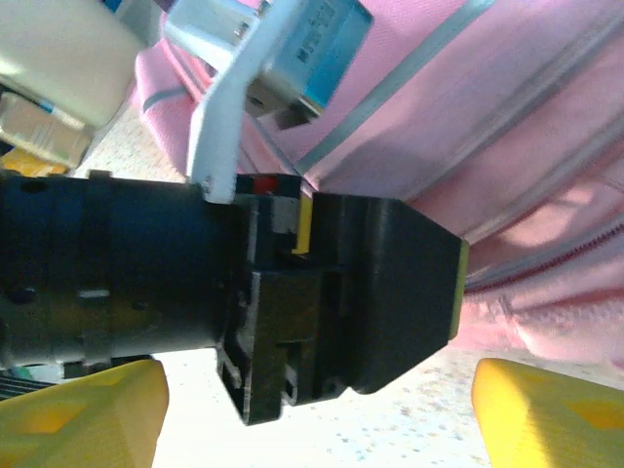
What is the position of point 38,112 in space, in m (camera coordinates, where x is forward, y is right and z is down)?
(0.398, -0.290, -0.132)

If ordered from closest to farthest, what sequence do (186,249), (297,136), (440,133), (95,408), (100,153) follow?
1. (95,408)
2. (186,249)
3. (440,133)
4. (297,136)
5. (100,153)

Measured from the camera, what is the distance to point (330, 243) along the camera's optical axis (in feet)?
0.36

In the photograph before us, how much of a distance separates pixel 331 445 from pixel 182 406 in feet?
0.39

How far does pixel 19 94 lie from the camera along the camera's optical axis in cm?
38.8

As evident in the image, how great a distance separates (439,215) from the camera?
0.616ft

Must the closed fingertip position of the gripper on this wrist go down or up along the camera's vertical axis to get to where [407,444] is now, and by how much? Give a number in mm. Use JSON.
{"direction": "down", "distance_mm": 79}

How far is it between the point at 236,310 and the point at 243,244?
1.9 centimetres

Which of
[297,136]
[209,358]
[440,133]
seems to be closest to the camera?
[440,133]

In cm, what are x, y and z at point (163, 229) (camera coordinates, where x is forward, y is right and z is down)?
(10.1, -4.0, -0.2)

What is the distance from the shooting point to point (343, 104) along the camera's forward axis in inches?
8.50

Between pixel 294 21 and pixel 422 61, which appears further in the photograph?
pixel 422 61

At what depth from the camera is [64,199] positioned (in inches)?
3.59

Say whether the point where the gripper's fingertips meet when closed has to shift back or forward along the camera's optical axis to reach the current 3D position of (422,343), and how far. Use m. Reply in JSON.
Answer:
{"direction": "forward", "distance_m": 0.026}

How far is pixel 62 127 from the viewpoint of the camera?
41.8 cm

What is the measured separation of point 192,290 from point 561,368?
18.6 centimetres

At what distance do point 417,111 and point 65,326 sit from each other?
0.567 feet

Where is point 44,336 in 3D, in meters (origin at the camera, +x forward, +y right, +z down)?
(0.091, -0.065, 0.024)

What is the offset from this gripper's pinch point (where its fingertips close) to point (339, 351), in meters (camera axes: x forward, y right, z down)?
(0.020, 0.006, -0.001)

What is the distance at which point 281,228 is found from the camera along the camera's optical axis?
100 mm

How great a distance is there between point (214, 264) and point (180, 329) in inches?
0.81

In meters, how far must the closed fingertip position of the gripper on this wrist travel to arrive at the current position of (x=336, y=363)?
0.02

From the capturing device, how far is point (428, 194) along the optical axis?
7.37 inches

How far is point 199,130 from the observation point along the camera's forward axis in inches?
4.09

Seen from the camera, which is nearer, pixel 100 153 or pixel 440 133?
pixel 440 133

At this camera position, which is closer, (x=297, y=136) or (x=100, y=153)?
(x=297, y=136)
